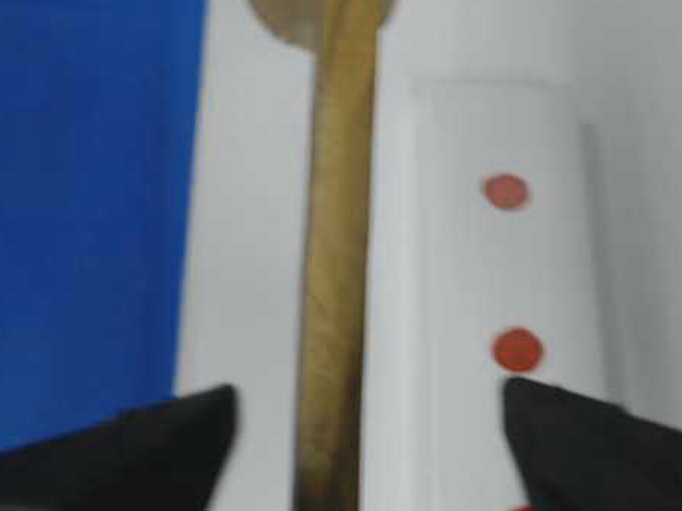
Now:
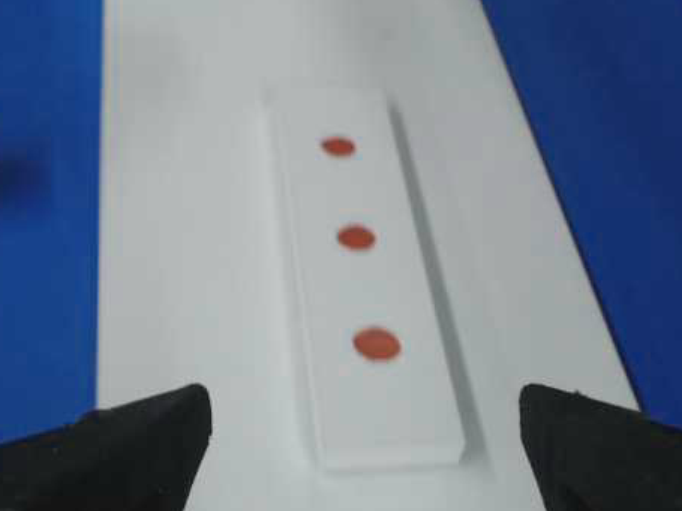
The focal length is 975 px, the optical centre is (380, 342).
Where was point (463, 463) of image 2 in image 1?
out of view
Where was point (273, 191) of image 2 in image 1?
[415, 248]
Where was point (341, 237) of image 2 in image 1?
[496, 349]
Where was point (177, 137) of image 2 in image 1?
[299, 155]
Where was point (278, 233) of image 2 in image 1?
[415, 315]
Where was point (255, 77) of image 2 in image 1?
[407, 63]
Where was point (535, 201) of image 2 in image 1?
out of view
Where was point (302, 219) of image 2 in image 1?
[447, 309]
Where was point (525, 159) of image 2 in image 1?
out of view
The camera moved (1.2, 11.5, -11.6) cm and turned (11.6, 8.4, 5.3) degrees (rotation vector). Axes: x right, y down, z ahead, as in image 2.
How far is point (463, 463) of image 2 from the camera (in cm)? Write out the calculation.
Match in image 1: out of view, so can't triangulate
Estimated depth ≈ 39.6 cm
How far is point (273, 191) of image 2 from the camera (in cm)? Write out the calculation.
Match in image 1: (415, 248)
Lens distortion: small
Without the rotation = (415, 248) rotated by (-11.6, -8.4, -5.3) degrees = (272, 450)
Shift in y = 450 − 191 = 259 px
Pixels from centre = 450 − 342 = 108 px
Depth = (focal length × move down − pixels from centre × move ahead) / shift = (975 × 11.5 − 108 × (-11.6)) / 259 = (11212.5 − (-1252.8)) / 259 = 12465.3 / 259 = 48.1 cm
